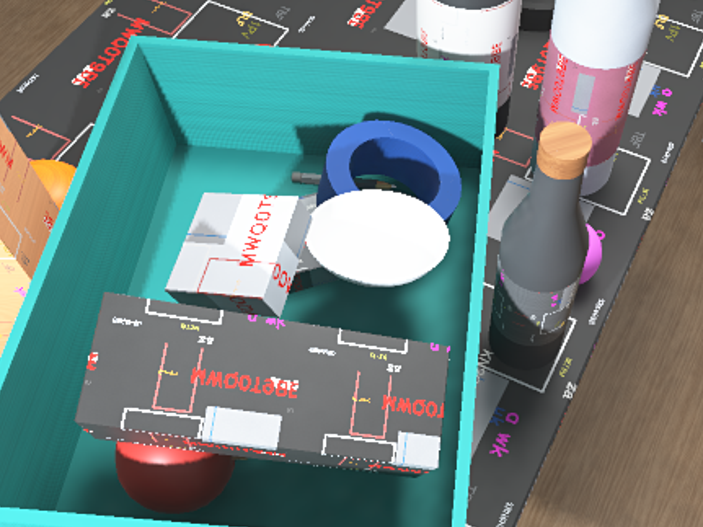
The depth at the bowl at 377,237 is 63.1 cm.
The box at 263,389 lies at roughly 49.1 cm from the camera.
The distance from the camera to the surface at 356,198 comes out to 63.7 cm.
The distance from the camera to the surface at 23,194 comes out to 58.7 cm.
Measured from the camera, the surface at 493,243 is 71.3 cm away.
